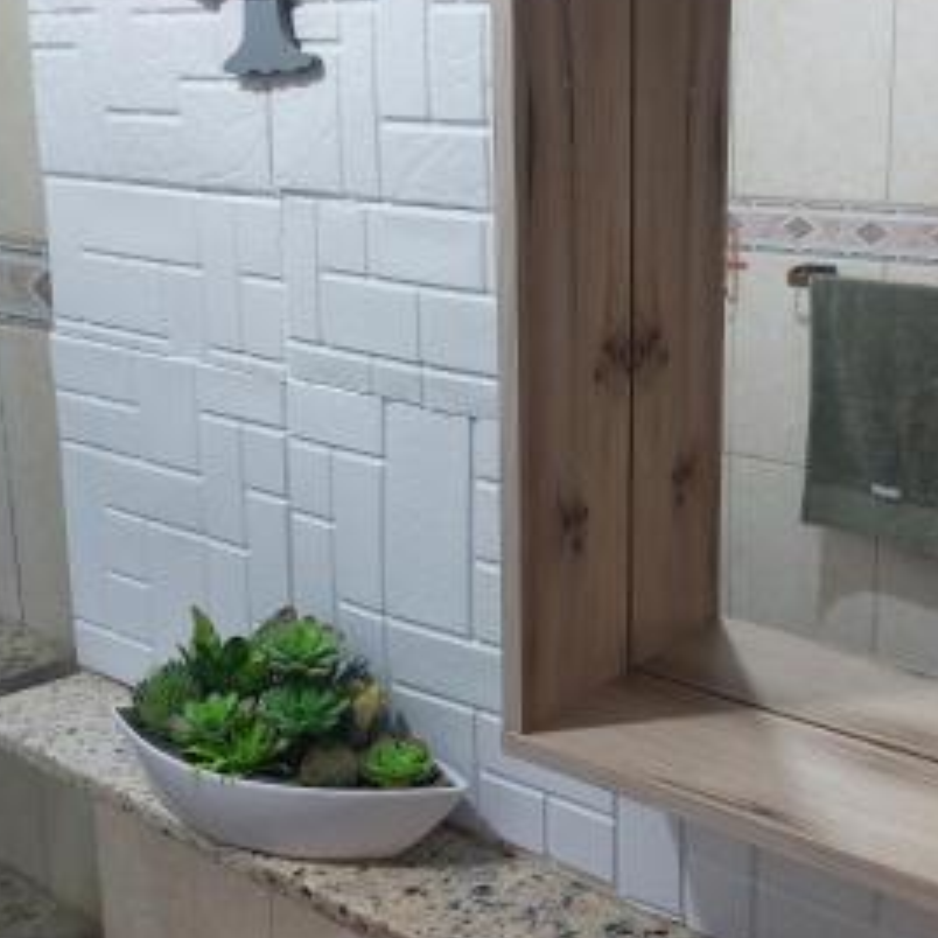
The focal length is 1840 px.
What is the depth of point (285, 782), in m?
1.414
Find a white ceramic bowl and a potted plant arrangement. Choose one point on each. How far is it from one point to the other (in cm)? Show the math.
White ceramic bowl: at (295, 810), depth ≈ 139.8 cm
Potted plant arrangement: at (285, 743), depth ≈ 142.3 cm
Gap across the image ≈ 4.8 cm
Depth gap = 142.3 − 139.8 = 2.5 cm
Distance = √(gap across the image² + depth gap²) = √(4.8² + 2.5²) = 5.4 cm
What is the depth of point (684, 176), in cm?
130.2
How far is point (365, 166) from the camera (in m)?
1.424
